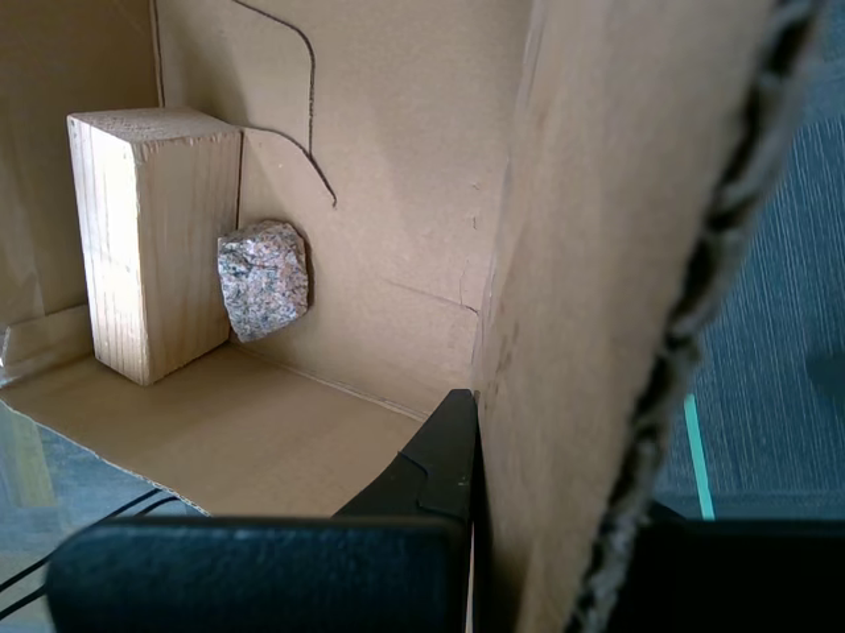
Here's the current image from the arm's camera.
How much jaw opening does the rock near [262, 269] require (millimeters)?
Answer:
about 40 mm
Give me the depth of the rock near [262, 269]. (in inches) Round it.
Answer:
about 9 in
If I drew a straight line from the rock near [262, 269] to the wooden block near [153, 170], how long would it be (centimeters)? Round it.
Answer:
about 6 cm
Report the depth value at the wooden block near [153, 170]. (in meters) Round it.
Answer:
about 0.20 m
